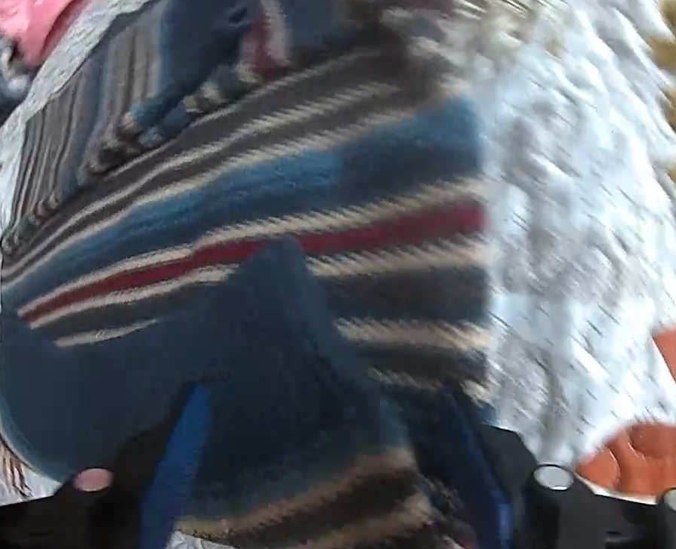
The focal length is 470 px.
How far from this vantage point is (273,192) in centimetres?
22.1

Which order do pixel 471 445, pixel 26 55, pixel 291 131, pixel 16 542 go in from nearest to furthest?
pixel 16 542
pixel 471 445
pixel 291 131
pixel 26 55

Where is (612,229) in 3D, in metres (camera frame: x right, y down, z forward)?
(0.095, -0.015, 0.139)

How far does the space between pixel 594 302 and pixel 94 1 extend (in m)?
0.697

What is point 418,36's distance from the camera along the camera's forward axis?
0.178 meters

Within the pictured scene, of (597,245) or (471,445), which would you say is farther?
(597,245)

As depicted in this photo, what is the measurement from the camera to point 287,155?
0.221 meters

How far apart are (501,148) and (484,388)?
9.1cm

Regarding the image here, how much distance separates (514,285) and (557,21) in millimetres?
116

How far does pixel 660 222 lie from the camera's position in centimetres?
13.0

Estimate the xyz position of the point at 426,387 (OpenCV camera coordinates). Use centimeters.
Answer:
(3.1, 4.0, 15.8)

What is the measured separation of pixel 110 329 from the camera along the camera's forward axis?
0.912 feet

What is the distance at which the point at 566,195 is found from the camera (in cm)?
15.0

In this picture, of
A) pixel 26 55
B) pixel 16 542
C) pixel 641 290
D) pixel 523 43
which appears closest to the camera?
pixel 16 542

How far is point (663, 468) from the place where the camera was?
11.7cm

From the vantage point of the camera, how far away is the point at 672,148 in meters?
0.129

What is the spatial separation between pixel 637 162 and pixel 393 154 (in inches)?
3.84

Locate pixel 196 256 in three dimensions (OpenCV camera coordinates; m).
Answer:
(-0.077, -0.010, 0.244)

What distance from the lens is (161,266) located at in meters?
0.263

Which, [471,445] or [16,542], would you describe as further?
[471,445]

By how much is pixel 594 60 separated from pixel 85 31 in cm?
59.1

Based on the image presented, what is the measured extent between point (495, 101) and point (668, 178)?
0.253ft

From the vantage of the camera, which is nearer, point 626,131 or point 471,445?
point 471,445
